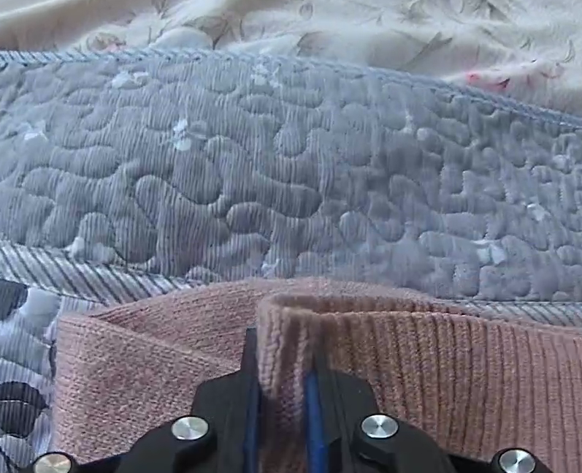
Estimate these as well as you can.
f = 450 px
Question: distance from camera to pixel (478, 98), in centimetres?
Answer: 28.2 cm

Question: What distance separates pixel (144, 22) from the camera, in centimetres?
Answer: 27.4 cm

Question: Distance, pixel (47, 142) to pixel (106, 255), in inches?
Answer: 2.8 in

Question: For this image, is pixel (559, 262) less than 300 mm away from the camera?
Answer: Yes

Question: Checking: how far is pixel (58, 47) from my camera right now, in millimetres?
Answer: 256 mm

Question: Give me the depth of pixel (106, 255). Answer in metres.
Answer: 0.181 m

